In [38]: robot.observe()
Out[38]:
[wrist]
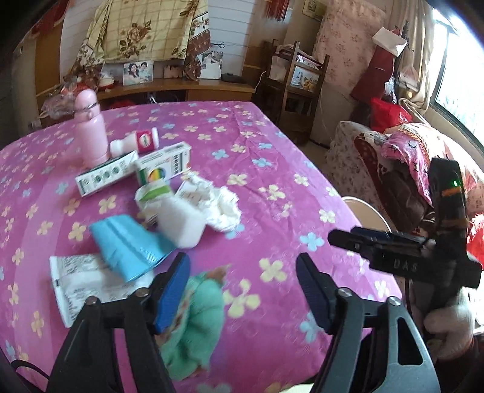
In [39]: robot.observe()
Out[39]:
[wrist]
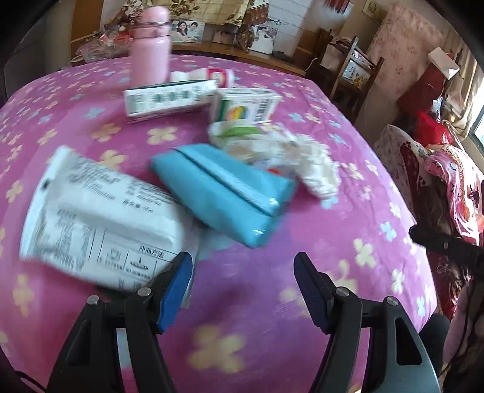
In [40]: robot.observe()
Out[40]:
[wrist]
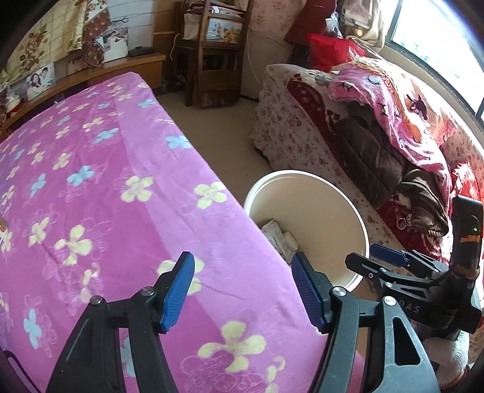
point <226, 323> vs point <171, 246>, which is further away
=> point <171, 246>
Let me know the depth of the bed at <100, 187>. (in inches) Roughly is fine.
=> 7
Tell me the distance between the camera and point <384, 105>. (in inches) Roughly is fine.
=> 14
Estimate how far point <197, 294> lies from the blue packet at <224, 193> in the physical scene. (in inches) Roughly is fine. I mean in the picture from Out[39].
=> 3
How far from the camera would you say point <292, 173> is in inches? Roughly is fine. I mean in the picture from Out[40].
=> 15
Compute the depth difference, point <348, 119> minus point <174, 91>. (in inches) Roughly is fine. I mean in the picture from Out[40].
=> -34
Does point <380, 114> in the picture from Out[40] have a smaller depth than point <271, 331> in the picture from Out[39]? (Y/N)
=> N
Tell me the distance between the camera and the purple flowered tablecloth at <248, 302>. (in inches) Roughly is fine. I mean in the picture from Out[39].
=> 5
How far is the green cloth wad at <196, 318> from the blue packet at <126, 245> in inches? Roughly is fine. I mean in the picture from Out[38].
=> 4
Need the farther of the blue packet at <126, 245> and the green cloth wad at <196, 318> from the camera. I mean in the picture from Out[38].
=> blue packet
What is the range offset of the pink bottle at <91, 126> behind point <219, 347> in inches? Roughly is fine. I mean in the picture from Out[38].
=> 3
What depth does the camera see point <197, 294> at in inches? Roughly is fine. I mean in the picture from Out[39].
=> 5
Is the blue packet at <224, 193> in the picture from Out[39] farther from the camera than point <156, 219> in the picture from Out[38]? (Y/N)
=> N
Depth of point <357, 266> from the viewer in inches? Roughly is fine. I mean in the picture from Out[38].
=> 10
